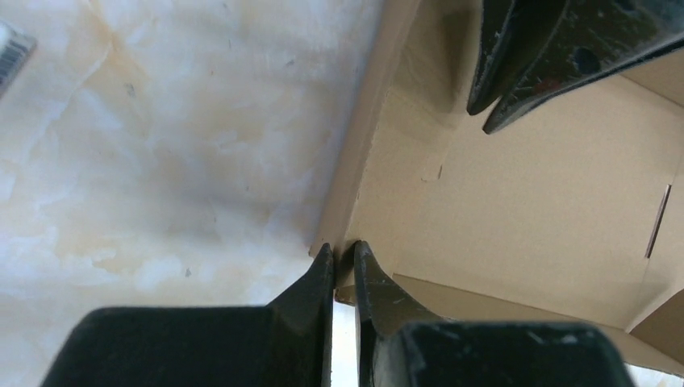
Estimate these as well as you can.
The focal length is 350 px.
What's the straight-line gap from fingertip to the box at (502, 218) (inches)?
The box at (502, 218) is 5.5in away.
